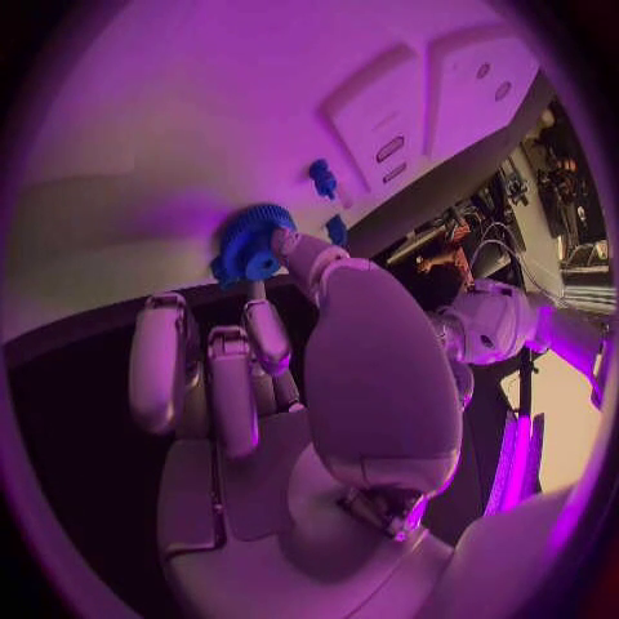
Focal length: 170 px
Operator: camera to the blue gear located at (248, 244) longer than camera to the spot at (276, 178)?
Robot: Yes
